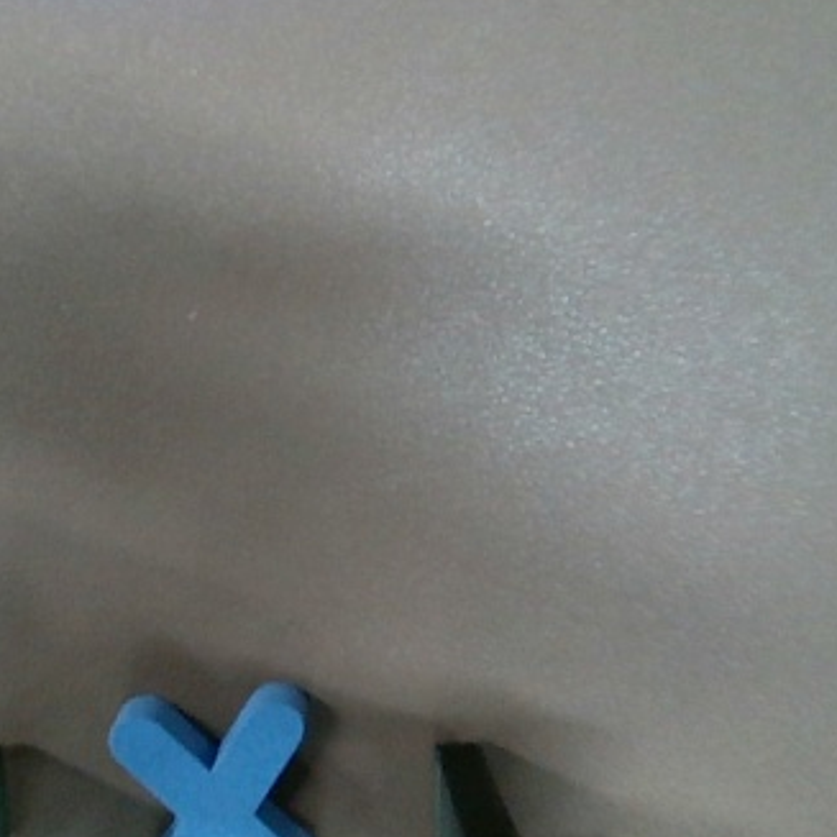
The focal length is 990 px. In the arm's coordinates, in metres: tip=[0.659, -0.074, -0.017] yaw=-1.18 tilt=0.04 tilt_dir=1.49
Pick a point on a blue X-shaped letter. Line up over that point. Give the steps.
Blue X-shaped letter: pixel (213, 787)
Spot straight below the gripper: (219, 781)
Offset right in the image ~ 0.001 m
Offset up in the image ~ 0.008 m
Image right, in the arm's axes = (cos(yaw), sin(yaw)) = (cos(-1.18), sin(-1.18)) = (0.381, -0.925)
Image up, in the arm's axes = (-sin(yaw), cos(yaw)) = (0.925, 0.381)
Move = offset right * image right + offset up * image up = 0.001 * (0.381, -0.925) + 0.008 * (0.925, 0.381) = (0.008, 0.002) m
Target = tip + move = (0.659, -0.074) + (0.008, 0.002) = (0.667, -0.072) m
Length of the move = sqrt(0.008**2 + 0.002**2) = 0.008 m
Lined up before the move (within 0.02 m)? 0.008 < 0.02, so yes
